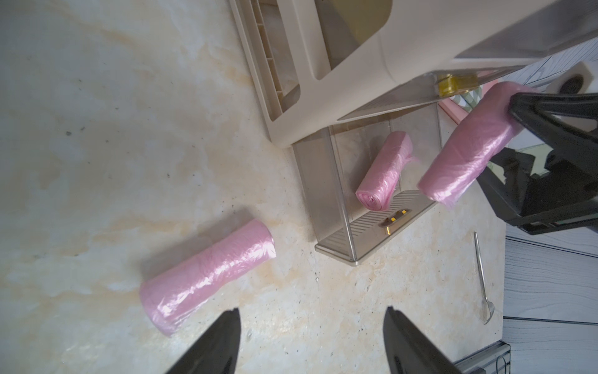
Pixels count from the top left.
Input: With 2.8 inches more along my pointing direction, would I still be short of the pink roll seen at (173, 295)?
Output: no
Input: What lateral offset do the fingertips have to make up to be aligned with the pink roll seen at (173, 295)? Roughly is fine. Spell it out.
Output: left by four inches
